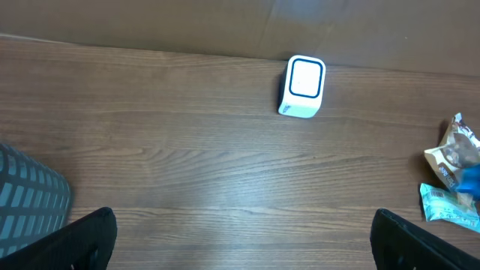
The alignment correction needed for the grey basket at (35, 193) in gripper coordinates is 0.285 metres to the left and 0.146 metres down.
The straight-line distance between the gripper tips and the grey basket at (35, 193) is 0.373 metres.
